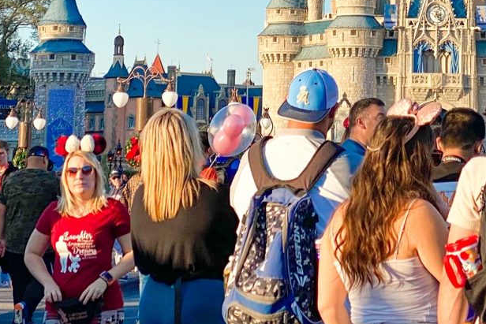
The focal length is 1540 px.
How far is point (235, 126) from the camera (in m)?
8.45
